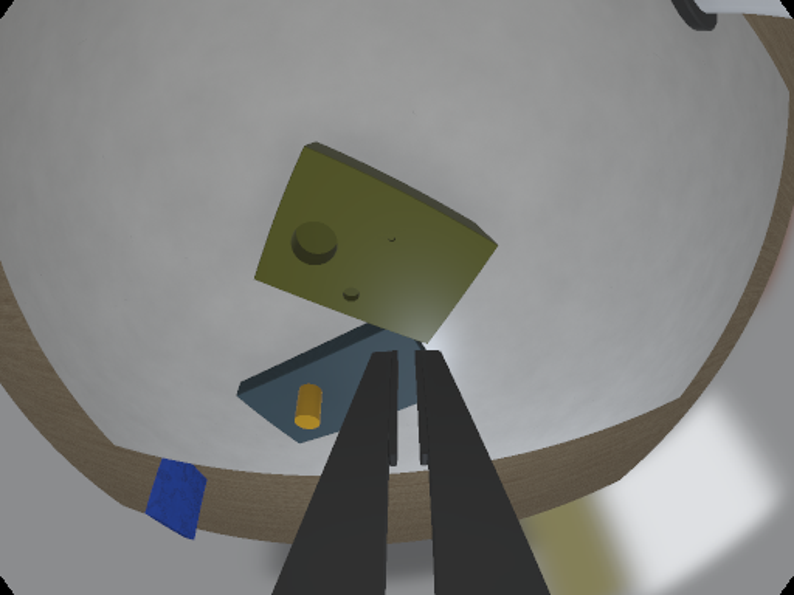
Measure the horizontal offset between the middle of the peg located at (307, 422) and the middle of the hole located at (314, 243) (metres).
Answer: 0.159
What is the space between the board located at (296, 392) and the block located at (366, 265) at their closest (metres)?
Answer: 0.004
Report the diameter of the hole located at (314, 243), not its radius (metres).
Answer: 0.028
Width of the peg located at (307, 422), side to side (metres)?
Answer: 0.022
